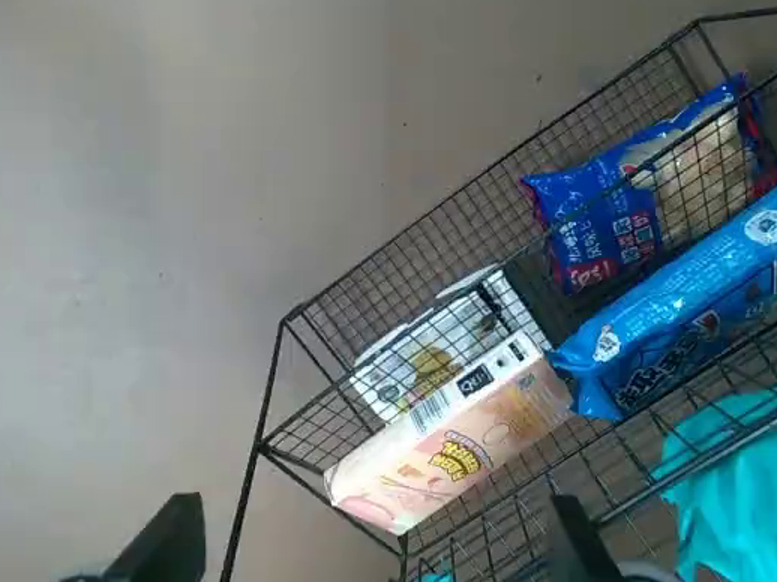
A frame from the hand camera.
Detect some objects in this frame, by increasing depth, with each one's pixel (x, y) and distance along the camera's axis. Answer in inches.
1. blue cookie package: [605, 206]; 17.8 in
2. blue snack bag: [599, 236]; 18.2 in
3. white package: [414, 359]; 19.0 in

